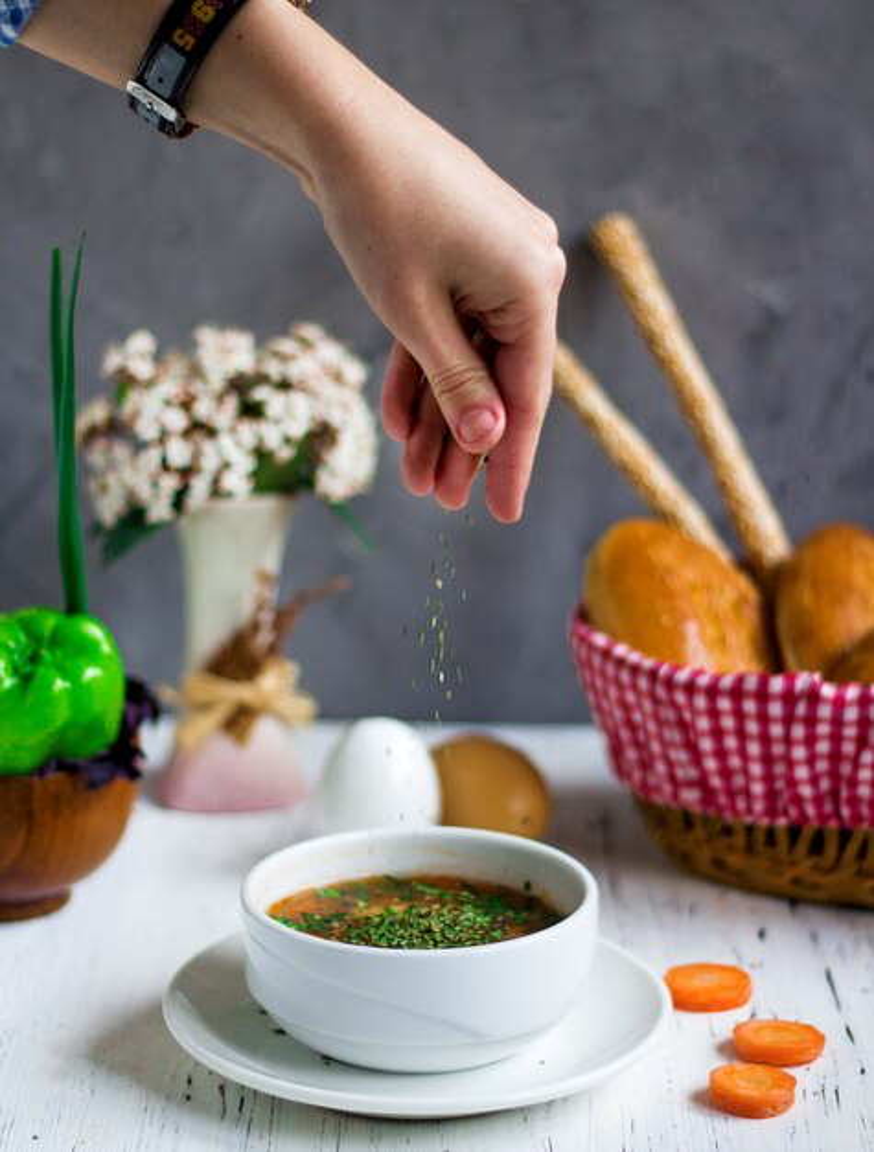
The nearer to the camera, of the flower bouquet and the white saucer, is the white saucer.
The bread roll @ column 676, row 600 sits 95.8 cm from the camera.
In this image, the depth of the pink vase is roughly 105.8 cm.
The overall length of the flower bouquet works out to 20.8 cm.
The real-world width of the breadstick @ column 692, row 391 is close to 1.7 cm.
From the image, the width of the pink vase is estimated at 5.6 cm.
